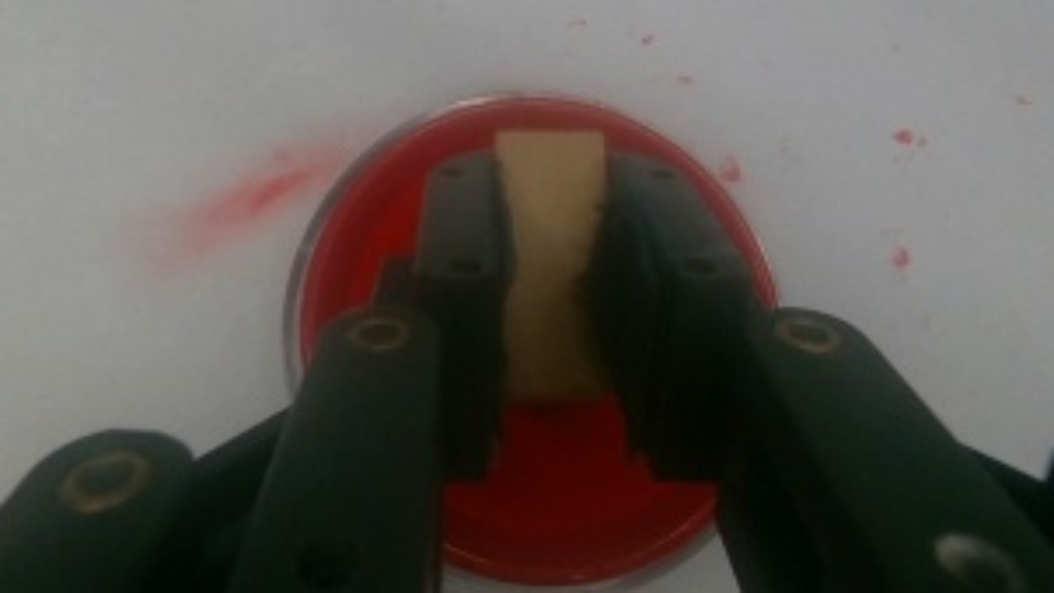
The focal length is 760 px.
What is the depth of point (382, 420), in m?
0.062
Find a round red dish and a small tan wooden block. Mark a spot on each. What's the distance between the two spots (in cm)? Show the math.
Round red dish: at (567, 518), depth ≈ 11.2 cm
Small tan wooden block: at (553, 162), depth ≈ 10.2 cm
Gap in the image plane ≈ 5.2 cm
Depth gap = 11.2 - 10.2 = 1.0 cm
Total distance = √(gap in the image plane² + depth gap²) = √(5.2² + 1.0²) = 5.3 cm
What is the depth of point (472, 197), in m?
0.093
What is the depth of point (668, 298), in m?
0.078
